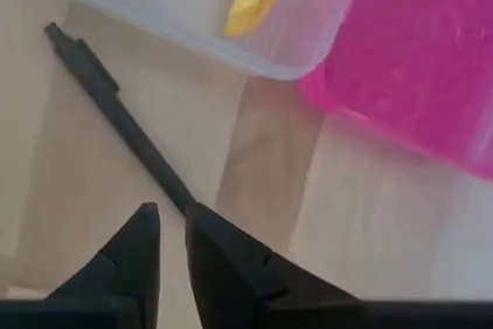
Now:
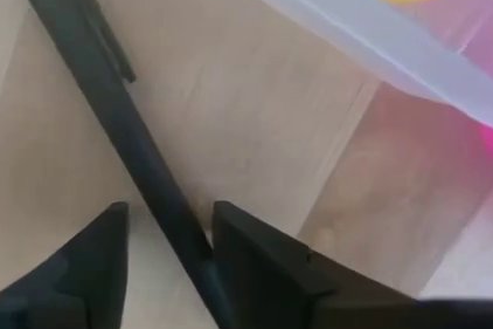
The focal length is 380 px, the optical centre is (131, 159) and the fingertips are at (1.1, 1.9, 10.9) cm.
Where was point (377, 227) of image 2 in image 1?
[267, 156]
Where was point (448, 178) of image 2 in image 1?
[296, 120]
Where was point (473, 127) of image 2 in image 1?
[299, 91]
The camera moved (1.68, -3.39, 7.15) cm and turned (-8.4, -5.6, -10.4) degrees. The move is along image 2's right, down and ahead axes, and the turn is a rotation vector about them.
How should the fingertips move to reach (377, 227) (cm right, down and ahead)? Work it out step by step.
In image 1: (267, 156)
Lens distortion: small
Without the rotation = (267, 156) rotated by (8.4, 5.6, 10.4) degrees = (315, 128)
Shift in y = 128 - 227 = -99 px
Pixels from centre = 128 - 159 = -31 px
Depth = (focal length × move down - pixels from centre × move ahead) / shift = (380 × (-3.39) - (-31) × 7.15) / (-99) = (-1288.2 - (-221.65)) / (-99) = -1066.55 / (-99) = 10.8 cm
Right of the camera = (x - centre x) × depth / focal length = (377 - 131) × 10.8 / 380 = 7.0 cm
Down from the camera = (y - centre y) × depth / focal length = (227 - 159) × 10.8 / 380 = 1.9 cm
From the fingertips = (right, down, depth) - fingertips = (7.0, 1.9, 10.8) - (1.1, 1.9, 10.9) = (5.9, 0.0, -0.1) cm
Would closing now pinch that exact spot? no
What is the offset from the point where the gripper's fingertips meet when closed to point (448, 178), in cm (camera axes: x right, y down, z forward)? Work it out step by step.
In image 1: (296, 120)
Lens distortion: small
Without the rotation = (296, 120) rotated by (8.4, 5.6, 10.4) degrees = (356, 96)
Shift in x = 356 - 448 = -92 px
Pixels from centre = 356 - 131 = 225 px
Depth = (focal length × move right - pixels from centre × move ahead) / shift = (380 × 1.68 - 225 × 7.15) / (-92) = (638.4 - 1608.75) / (-92) = -970.35 / (-92) = 10.5 cm
Right of the camera ≈ 8.9 cm
Down from the camera ≈ 0.5 cm
From the fingertips = (right, down, depth) - fingertips = (8.9, 0.5, 10.5) - (1.1, 1.9, 10.9) = (7.8, -1.4, -0.4) cm
Would closing now pinch that exact spot? no
